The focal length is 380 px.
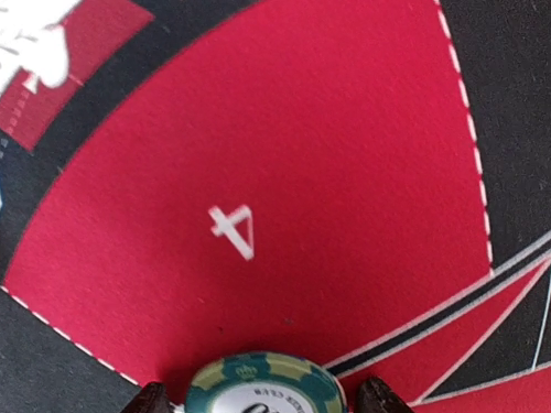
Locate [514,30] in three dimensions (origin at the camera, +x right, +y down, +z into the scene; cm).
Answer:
(5.4, -3.9, 6.7)

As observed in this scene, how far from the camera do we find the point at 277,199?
0.08 m

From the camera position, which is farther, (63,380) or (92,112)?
(63,380)

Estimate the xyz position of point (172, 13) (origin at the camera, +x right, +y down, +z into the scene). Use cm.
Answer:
(-2.1, -3.9, 6.8)

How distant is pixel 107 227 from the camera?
0.08 meters

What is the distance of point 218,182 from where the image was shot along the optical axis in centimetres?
7.7

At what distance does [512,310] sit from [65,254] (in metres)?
0.12

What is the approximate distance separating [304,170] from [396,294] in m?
0.04

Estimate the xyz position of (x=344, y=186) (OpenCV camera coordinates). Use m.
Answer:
(0.014, -0.004, 0.077)

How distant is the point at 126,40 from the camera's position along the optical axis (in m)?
0.07

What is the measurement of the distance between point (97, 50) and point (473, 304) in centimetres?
10.7

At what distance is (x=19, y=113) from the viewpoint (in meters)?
0.07

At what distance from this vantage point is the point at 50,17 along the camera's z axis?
6.8 centimetres

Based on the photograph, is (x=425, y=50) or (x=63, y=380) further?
(x=63, y=380)

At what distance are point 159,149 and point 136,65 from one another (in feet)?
0.06

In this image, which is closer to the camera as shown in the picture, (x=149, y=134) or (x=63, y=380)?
(x=149, y=134)

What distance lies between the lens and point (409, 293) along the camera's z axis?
0.08 meters

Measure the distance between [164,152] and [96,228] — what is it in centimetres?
2.5

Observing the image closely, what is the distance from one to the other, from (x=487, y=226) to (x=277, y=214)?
5.0 cm

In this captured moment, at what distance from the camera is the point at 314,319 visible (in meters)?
0.09

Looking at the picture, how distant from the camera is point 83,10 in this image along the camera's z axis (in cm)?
6.7
